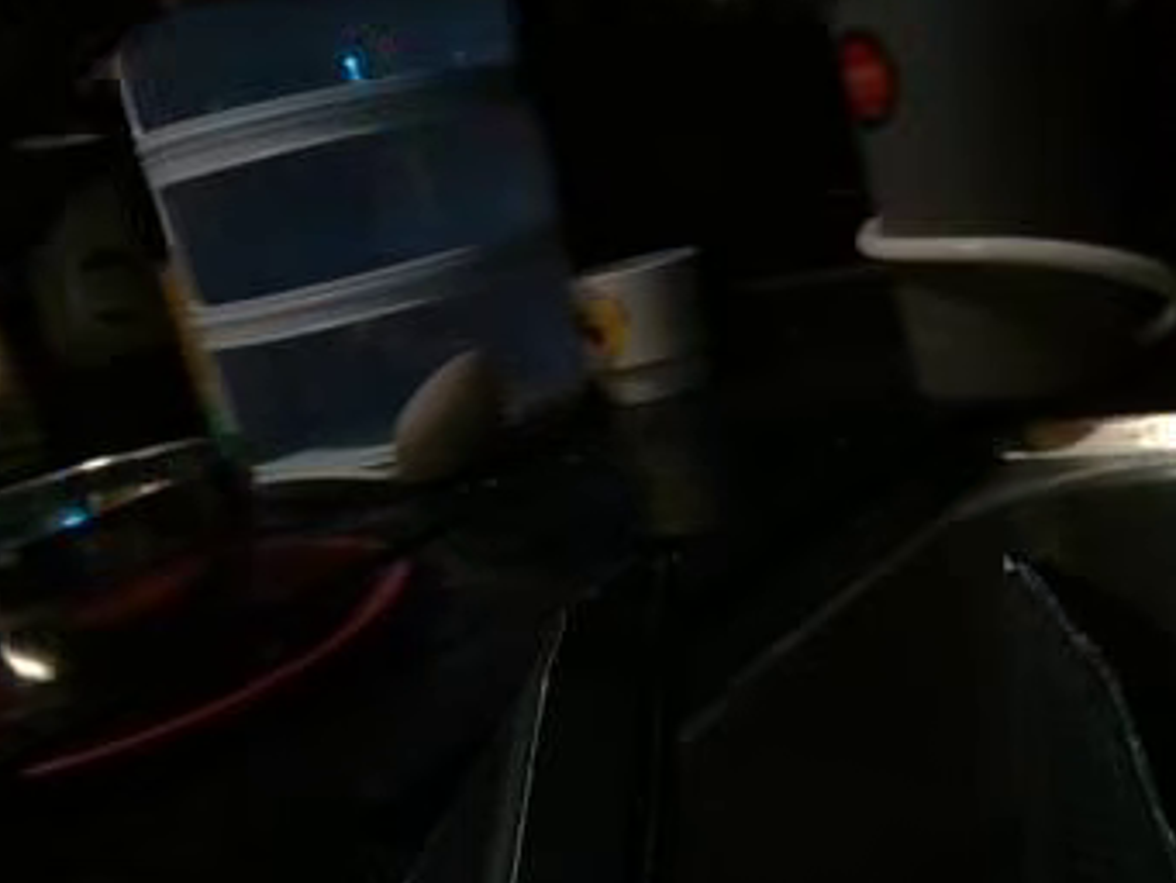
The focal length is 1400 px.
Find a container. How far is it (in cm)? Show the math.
Position in the image: (319, 367)
Endpoints: (224, 406), (570, 323)
Size in the image = √((570 - 224)² + (406 - 323)²) = 356 px
True size ≈ 19.2 cm
Depth = focal length · true size / size in the image = 1400 · 19.2 / 356 = 75.5 cm
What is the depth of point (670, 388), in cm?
76.0
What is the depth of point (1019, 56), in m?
0.541
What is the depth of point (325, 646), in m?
0.452
